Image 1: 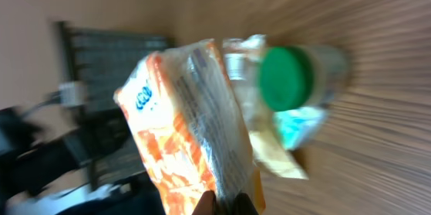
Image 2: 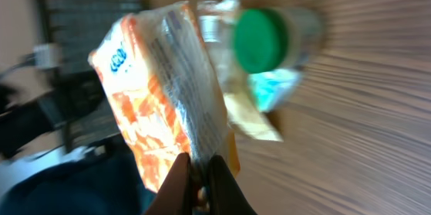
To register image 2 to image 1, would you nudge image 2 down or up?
down

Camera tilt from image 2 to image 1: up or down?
up

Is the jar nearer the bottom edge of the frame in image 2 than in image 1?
no

